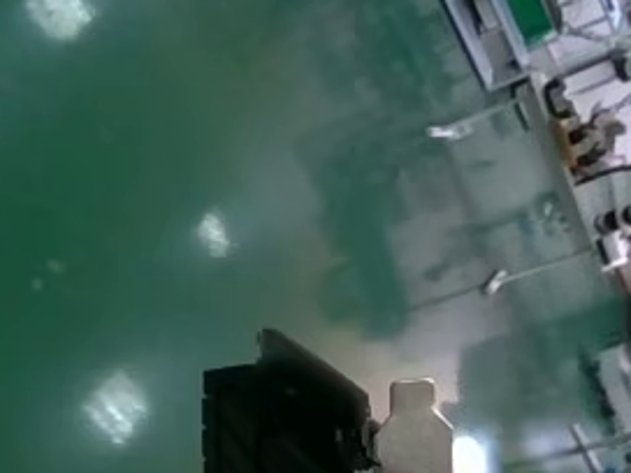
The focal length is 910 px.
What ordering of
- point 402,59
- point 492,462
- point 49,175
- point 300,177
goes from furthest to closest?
point 402,59 → point 492,462 → point 300,177 → point 49,175

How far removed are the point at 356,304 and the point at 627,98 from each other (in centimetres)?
509.8

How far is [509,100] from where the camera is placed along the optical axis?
748.7cm

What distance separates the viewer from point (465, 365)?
448.3cm

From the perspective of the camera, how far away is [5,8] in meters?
2.203

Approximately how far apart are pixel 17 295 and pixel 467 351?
3.052 metres

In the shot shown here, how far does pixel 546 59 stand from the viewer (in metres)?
7.746

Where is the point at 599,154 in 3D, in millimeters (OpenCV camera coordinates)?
(1564, -454, 4934)

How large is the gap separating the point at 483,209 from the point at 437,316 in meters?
1.683

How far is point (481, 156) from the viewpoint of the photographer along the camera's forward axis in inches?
246.69

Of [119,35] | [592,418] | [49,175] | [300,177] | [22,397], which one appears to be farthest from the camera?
[592,418]

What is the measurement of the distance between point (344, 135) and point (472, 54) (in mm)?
3275

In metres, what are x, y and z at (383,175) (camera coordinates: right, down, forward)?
(0.328, -0.294, 4.338)

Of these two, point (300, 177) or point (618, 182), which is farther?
point (618, 182)

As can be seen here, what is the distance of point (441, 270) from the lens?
4.674 metres

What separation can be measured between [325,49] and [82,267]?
2.349m

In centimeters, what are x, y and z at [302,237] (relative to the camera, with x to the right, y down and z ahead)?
(-4.4, 0.3, 329.9)

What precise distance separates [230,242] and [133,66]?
1.974 feet

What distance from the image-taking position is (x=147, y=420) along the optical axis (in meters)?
2.157

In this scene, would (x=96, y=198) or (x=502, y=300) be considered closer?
(x=96, y=198)

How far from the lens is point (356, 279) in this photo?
11.880ft

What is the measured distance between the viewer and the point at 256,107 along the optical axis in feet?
10.880

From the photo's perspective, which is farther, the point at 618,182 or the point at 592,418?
the point at 592,418
